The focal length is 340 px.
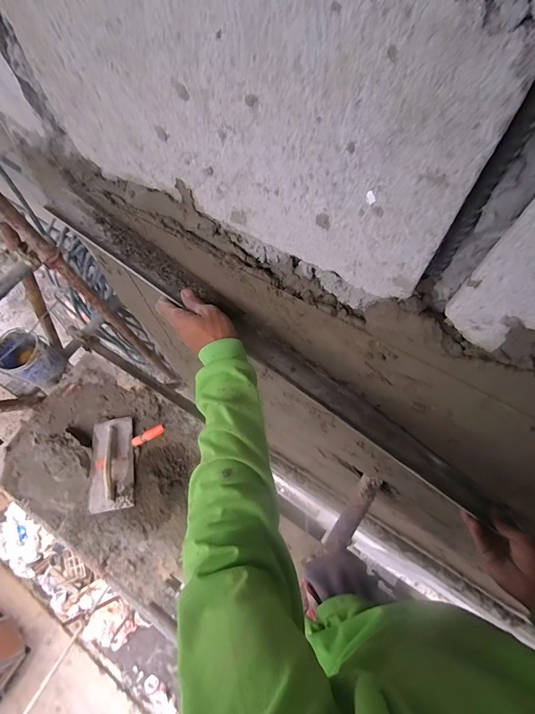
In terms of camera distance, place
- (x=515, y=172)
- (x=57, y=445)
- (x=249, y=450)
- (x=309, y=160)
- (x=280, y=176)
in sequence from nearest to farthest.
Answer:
(x=515, y=172) < (x=309, y=160) < (x=280, y=176) < (x=249, y=450) < (x=57, y=445)

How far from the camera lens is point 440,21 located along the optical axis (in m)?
0.144

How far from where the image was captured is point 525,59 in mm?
140

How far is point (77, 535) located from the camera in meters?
1.145

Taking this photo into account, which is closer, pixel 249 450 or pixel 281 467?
pixel 249 450

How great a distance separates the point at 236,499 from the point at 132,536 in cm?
105.8

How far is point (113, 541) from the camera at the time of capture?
3.777 feet

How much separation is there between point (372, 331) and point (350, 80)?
0.646ft

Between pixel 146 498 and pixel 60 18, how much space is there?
1.255 metres

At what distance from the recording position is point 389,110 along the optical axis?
182 millimetres

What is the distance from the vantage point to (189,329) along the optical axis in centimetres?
40.7

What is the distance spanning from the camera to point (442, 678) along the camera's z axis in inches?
8.76

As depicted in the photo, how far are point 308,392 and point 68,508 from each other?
3.873ft

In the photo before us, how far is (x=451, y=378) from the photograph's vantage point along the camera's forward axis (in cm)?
31.4

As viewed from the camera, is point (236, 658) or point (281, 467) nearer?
point (236, 658)

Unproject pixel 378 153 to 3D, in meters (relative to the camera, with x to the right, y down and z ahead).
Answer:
(0.066, -0.121, 0.204)

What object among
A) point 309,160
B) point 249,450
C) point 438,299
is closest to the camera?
point 309,160

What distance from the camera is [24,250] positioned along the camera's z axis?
1178 millimetres

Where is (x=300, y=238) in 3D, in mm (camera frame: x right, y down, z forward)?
(30, -106, 306)

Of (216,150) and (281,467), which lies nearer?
(216,150)

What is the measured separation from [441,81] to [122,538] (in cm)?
137.1

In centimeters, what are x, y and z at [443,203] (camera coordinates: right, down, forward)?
(10.5, -9.2, 20.5)

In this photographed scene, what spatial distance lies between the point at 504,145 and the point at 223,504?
340 millimetres
